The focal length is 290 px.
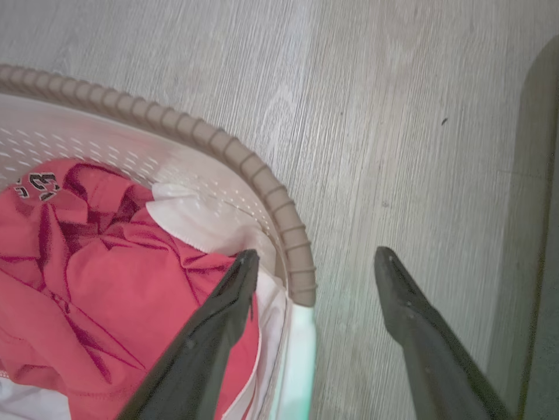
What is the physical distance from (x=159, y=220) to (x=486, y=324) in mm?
283

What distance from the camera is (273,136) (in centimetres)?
28.7

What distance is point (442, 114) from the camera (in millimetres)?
262

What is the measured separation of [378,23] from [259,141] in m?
0.177

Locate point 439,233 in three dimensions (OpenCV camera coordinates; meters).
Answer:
(0.148, 0.022, 0.249)

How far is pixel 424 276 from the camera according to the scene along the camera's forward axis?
24.6 cm

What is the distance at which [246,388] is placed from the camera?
0.620ft

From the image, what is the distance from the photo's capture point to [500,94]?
0.253m

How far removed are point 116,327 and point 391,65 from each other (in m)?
0.320

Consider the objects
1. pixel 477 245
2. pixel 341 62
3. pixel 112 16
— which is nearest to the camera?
pixel 477 245

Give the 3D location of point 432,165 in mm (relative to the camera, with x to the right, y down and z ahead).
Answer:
(146, -42, 258)

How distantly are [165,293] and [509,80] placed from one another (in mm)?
359

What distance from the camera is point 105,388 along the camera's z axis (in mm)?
177

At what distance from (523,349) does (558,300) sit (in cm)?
10.4

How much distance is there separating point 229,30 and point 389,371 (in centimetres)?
37.3

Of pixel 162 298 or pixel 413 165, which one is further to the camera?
pixel 413 165

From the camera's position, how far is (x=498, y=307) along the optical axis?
0.231m

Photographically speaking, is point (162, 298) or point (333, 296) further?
point (333, 296)

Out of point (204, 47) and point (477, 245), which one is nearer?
point (477, 245)

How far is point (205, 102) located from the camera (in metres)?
0.303

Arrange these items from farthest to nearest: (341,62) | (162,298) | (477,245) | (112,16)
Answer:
(112,16)
(341,62)
(477,245)
(162,298)

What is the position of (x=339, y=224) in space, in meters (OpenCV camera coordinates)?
(0.057, 0.013, 0.266)

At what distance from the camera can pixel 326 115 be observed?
0.281 metres
